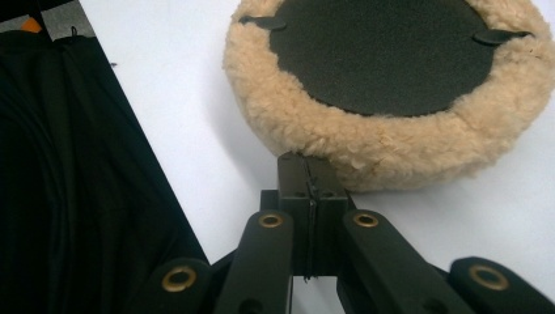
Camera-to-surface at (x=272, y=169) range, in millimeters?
121 millimeters.
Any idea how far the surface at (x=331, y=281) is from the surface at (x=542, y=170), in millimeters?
104 millimeters.
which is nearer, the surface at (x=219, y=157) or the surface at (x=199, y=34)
The surface at (x=219, y=157).
